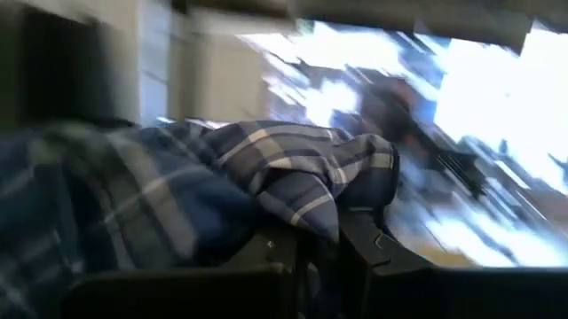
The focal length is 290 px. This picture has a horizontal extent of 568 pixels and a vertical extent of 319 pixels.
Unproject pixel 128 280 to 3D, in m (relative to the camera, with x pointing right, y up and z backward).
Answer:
(-0.020, -0.015, -0.035)

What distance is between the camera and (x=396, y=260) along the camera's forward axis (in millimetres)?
61

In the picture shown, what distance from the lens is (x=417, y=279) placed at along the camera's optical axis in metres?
0.04

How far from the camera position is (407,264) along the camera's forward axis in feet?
0.19

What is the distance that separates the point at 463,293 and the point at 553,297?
0.037ft

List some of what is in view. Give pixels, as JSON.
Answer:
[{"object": "plaid shirt", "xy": [324, 208]}]

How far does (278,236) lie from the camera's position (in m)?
0.07

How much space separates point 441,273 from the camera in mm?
36

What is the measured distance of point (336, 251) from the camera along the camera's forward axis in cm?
7.9

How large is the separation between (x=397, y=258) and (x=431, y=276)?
0.03 m

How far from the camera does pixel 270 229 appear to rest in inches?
3.05

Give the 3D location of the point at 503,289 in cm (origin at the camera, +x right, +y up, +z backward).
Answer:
(2.7, -1.6, -3.6)

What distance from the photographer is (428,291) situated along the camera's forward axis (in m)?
0.04

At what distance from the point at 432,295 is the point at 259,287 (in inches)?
0.90
